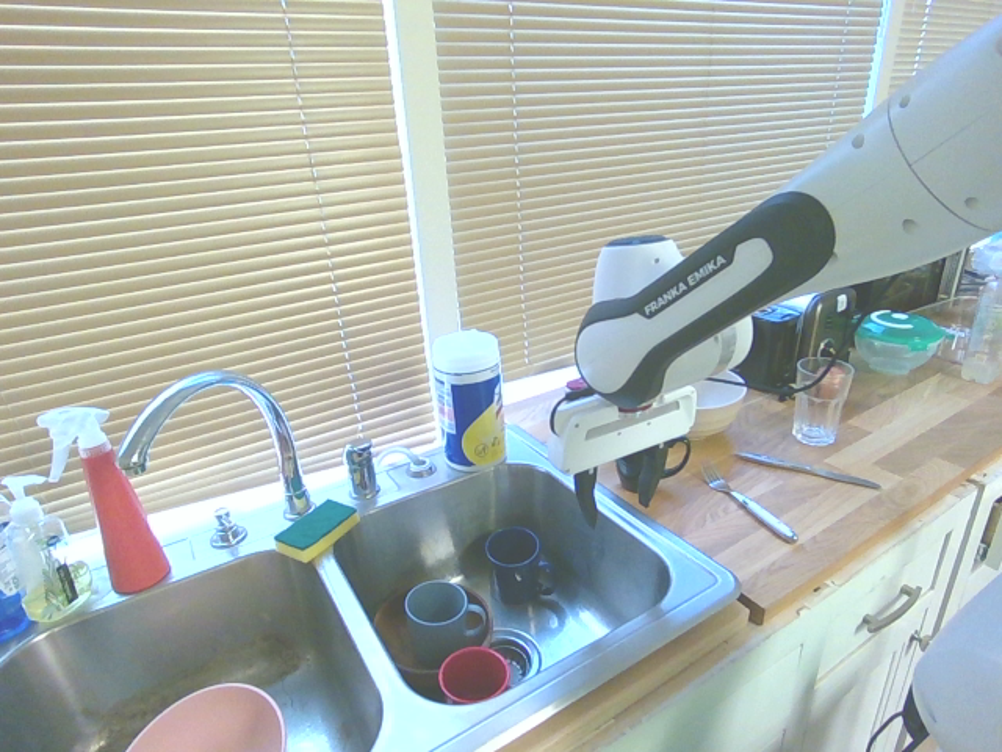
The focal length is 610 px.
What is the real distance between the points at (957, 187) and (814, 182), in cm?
7.7
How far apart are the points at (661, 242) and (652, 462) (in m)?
0.285
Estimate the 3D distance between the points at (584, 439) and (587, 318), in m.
0.179
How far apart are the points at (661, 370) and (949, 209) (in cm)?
21.9
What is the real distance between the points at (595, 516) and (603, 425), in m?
0.128
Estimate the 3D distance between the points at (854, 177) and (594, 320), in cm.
22.4
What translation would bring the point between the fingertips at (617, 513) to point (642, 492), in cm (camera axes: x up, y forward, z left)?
2.4, 1.2, -3.5
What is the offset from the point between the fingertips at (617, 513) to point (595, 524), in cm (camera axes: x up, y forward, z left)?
-0.7, -3.0, 3.3
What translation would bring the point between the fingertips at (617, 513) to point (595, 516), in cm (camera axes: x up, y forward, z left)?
0.4, -3.5, 3.3
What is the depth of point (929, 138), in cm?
35.6
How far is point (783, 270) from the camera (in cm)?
40.9
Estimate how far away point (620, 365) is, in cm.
52.3
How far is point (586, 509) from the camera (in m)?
0.754
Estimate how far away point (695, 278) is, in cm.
45.7
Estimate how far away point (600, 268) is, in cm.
64.0
